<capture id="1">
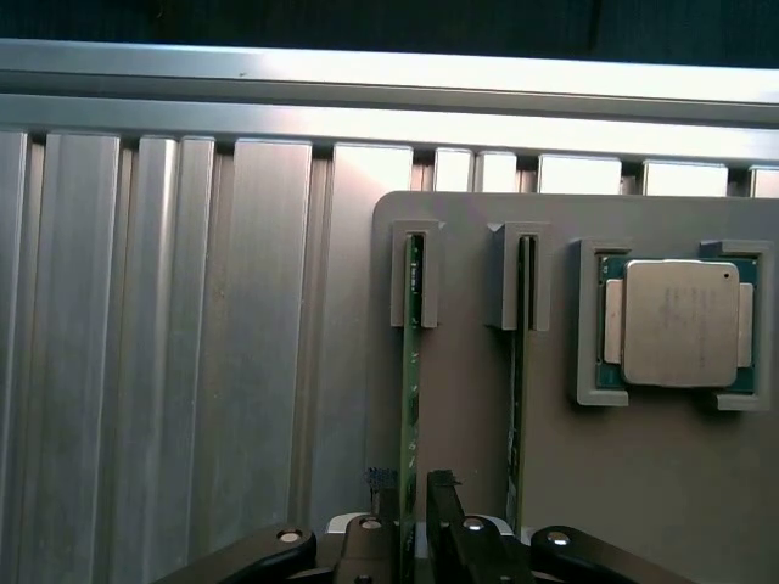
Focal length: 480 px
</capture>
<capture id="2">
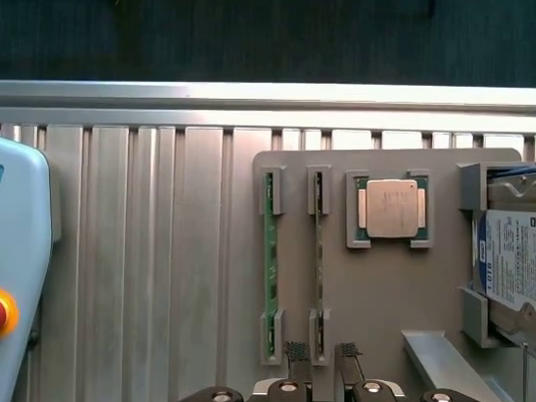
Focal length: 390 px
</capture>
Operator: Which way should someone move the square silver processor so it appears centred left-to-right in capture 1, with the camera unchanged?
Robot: left
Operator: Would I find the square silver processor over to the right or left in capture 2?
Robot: right
